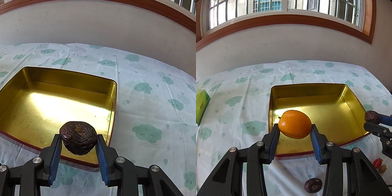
Question: Estimate the distance between the camera and the wrinkled dark passion fruit at <78, 137>.
(A) 46 millimetres
(B) 103 millimetres
(C) 69 millimetres
Answer: (B)

Question: What is the depth value of pixel <84, 21>?
(A) 1001 millimetres
(B) 1952 millimetres
(C) 513 millimetres
(D) 263 millimetres
Answer: (C)

Question: How far away from the viewer does pixel <118, 175> sit?
(A) 62 millimetres
(B) 35 millimetres
(C) 108 millimetres
(D) 190 millimetres
Answer: (A)

